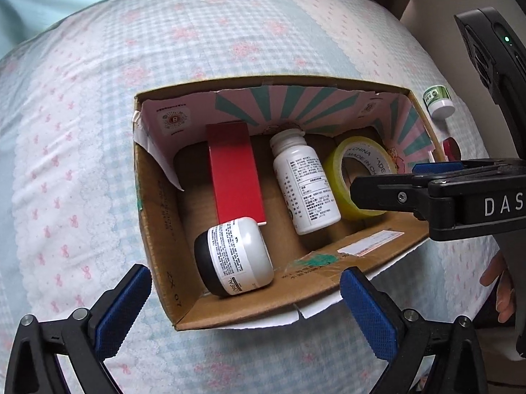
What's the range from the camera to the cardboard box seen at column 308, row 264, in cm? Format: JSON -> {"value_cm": 19.1}
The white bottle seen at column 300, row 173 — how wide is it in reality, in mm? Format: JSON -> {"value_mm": 48}
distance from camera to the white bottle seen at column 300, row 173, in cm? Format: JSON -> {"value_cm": 21.1}
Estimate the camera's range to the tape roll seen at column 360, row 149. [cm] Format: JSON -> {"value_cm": 24.8}
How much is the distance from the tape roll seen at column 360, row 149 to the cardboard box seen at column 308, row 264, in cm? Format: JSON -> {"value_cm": 16.1}
